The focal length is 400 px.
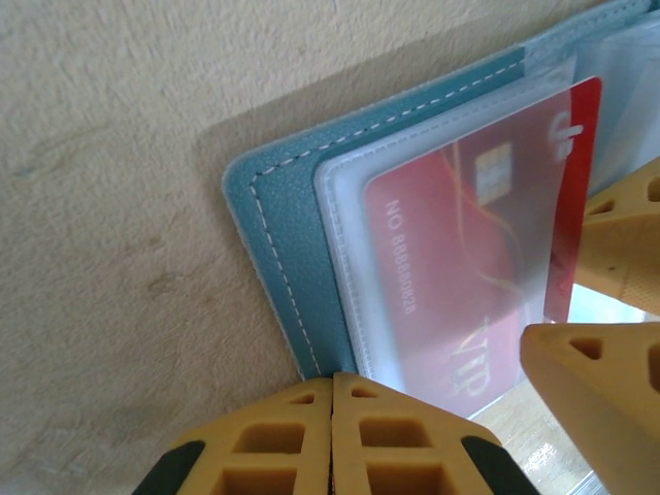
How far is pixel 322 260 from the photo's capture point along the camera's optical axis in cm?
7.0

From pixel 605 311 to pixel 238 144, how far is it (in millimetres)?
129

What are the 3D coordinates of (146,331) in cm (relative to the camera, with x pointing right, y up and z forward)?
(-3.0, -1.5, 6.7)

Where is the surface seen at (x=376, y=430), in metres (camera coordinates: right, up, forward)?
(0.009, -0.034, 0.073)

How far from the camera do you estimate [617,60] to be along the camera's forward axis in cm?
8.6

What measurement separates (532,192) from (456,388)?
0.054 metres

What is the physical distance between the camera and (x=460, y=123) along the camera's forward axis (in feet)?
0.220

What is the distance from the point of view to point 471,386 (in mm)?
108

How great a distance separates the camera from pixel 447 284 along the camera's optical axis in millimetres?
84

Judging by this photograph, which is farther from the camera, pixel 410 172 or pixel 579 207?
pixel 579 207

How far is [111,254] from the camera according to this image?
0.059 metres

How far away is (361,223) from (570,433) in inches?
2.47

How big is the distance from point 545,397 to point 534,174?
0.159ft

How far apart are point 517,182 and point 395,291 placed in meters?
0.032

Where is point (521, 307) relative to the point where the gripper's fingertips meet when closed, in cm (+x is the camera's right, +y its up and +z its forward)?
(4.8, 1.8, 0.6)

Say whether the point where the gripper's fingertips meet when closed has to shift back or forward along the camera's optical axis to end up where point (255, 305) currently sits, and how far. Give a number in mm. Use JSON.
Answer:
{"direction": "back", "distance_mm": 18}

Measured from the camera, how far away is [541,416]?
0.175 m

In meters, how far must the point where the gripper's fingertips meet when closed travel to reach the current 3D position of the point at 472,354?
0.037

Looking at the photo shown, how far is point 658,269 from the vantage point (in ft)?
0.311

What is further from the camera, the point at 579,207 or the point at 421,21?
the point at 579,207

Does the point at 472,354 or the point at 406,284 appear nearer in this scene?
the point at 406,284

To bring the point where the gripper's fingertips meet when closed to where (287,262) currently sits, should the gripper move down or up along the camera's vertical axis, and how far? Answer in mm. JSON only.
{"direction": "up", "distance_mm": 31}

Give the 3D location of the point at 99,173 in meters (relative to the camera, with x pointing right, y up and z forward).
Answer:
(-0.030, 0.010, 0.054)

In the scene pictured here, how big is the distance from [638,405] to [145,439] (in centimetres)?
8.6

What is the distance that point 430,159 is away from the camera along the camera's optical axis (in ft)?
0.220
